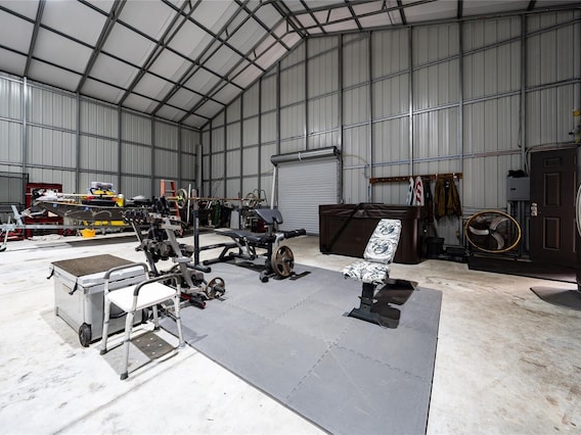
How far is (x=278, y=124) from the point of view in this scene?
1079cm

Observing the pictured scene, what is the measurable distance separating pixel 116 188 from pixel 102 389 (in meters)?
11.7

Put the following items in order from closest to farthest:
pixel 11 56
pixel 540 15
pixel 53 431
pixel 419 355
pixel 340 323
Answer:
pixel 53 431
pixel 419 355
pixel 340 323
pixel 540 15
pixel 11 56

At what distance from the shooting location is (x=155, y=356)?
200 cm

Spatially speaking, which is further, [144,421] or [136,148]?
[136,148]

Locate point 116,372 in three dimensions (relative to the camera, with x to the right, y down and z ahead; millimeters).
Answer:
(-1283, 1140, 1809)

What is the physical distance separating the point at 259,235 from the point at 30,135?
10.5m

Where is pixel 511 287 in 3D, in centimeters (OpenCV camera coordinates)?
(336, 107, 376)

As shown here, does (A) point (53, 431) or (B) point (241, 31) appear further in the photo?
(B) point (241, 31)

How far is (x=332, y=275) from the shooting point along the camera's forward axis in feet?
14.5

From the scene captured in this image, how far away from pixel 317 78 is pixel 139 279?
979cm

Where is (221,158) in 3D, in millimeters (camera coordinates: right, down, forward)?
(-3694, -3141, 13171)

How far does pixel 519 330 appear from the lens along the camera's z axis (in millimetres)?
2473

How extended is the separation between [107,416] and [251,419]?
2.73ft

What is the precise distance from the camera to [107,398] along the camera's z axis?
61.3 inches

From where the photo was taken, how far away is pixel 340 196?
29.5 ft

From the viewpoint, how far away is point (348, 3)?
23.7 ft

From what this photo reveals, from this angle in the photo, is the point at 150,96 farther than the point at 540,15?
Yes

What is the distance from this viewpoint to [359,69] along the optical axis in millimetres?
8613

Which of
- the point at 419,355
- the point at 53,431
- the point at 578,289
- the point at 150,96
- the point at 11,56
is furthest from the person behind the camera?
the point at 150,96

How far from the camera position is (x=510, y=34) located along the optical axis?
6.23 metres

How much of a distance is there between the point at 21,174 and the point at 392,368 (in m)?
12.7

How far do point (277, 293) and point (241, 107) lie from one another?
11163mm
